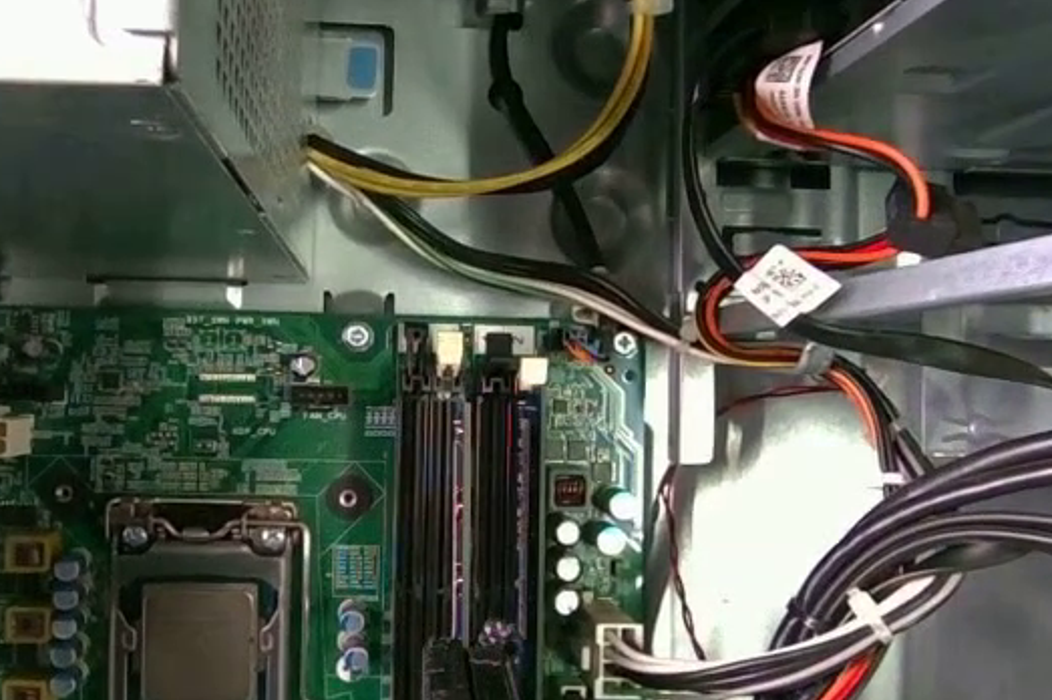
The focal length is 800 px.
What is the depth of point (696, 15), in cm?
22.8
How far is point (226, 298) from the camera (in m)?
0.217
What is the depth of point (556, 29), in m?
0.231
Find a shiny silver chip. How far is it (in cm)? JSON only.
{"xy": [200, 636], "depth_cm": 20.5}
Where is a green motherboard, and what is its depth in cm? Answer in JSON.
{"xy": [87, 552], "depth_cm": 20.8}
